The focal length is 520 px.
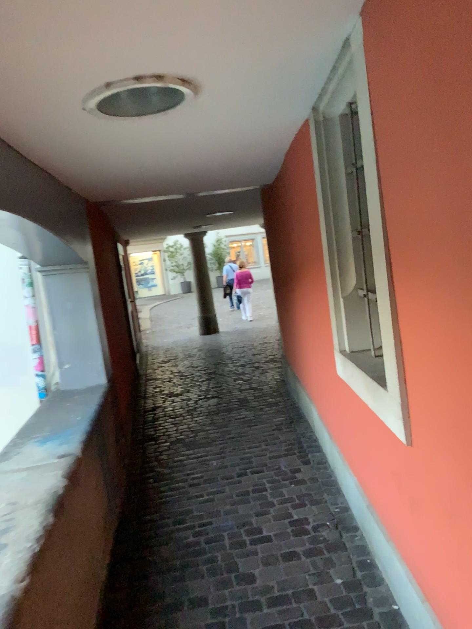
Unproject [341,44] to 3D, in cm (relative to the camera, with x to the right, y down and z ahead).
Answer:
(33, -82, 163)

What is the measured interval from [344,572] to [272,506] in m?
0.71

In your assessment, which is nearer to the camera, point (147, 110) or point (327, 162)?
point (147, 110)

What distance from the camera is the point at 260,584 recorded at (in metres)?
2.21

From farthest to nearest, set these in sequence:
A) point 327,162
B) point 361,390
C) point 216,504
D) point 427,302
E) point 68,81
point 216,504 > point 327,162 > point 361,390 > point 68,81 > point 427,302

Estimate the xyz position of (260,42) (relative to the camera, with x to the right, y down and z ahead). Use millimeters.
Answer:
(72, -750, 1479)

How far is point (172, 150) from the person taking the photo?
8.44 ft

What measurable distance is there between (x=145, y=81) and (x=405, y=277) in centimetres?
97

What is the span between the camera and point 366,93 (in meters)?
1.47

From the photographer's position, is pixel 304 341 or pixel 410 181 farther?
pixel 304 341

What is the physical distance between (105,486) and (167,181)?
1976 millimetres

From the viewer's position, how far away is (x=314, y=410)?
3.80m

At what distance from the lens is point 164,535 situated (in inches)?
106

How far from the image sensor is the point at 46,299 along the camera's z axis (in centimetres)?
368

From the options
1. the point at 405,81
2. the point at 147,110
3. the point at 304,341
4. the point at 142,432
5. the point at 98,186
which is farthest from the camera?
the point at 142,432

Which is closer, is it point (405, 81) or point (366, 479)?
point (405, 81)

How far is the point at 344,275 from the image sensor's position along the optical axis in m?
2.43

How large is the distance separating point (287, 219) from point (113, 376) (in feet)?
5.83

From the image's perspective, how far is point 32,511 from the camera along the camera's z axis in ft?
5.83

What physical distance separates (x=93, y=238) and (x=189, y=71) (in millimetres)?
2367

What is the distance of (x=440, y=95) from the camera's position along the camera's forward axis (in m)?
1.00

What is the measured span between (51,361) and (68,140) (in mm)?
2169

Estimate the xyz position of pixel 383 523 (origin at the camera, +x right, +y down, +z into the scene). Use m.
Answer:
(0.58, 0.84, 2.05)
